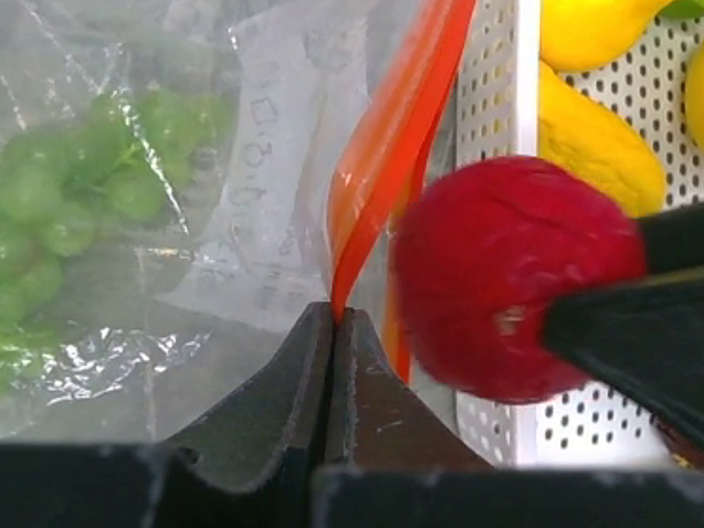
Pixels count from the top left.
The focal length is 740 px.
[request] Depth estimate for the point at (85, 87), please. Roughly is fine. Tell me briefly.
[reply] I'd say 29 centimetres.
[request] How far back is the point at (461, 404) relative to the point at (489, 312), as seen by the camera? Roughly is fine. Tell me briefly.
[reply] About 18 centimetres.
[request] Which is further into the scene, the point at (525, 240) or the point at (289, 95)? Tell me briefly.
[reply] The point at (289, 95) is farther.
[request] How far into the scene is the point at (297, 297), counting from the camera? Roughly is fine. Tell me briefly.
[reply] That's 33 centimetres.
